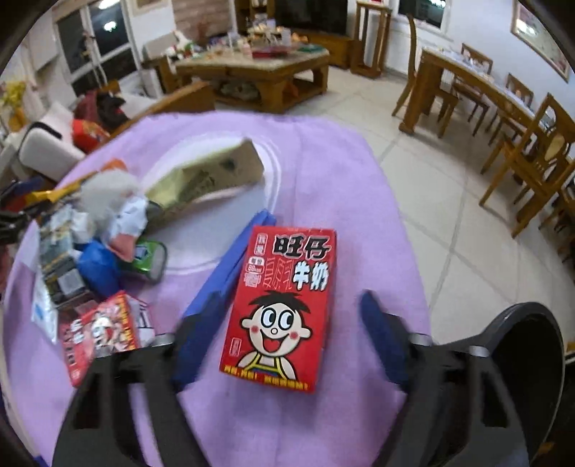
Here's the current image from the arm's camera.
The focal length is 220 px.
what is distance of the red milk carton at (278, 320) to the camera
a. 2.4 cm
b. 5.1 cm
c. 1.1 cm
d. 10.7 cm
Answer:
d. 10.7 cm
Can the hand, opened 10 cm, get around the red milk carton at (278, 320)?
a. No
b. Yes
Answer:
b. Yes
